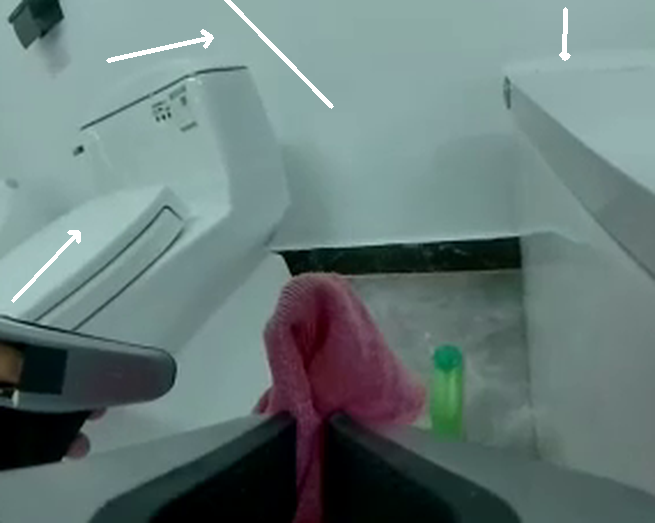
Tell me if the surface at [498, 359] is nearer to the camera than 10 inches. No
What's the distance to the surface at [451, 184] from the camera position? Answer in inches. 30.2
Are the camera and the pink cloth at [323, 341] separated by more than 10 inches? No
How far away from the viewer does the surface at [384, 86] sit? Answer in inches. 27.2
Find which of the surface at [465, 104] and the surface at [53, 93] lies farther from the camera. surface at [53, 93]
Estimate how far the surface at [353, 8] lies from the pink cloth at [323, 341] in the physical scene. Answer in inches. 29.3
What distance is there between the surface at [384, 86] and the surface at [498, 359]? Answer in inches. 23.7
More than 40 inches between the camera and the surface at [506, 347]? No
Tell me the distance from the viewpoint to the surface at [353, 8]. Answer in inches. 24.2
